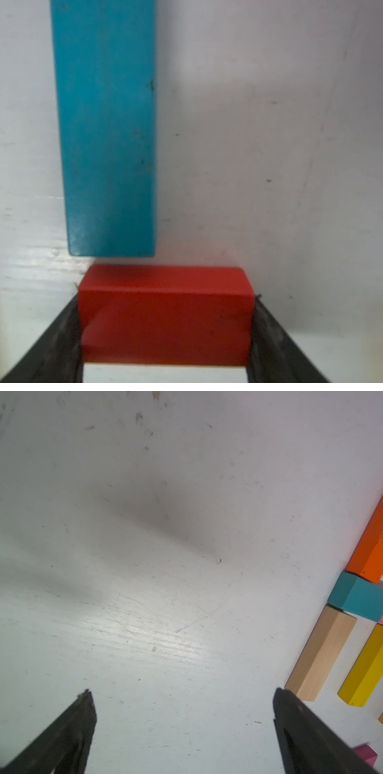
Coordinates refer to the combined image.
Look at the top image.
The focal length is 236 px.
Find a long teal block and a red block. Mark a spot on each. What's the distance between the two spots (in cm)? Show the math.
Long teal block: at (107, 108), depth ≈ 6.8 cm
Red block: at (165, 311), depth ≈ 7.6 cm
Offset in the image plane ≈ 6.2 cm
Depth offset = 7.6 − 6.8 = 0.8 cm
Distance = √(offset in the image plane² + depth offset²) = √(6.2² + 0.8²) = 6.3 cm
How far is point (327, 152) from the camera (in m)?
0.082
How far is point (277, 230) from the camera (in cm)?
8.8
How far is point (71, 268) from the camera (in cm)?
9.4
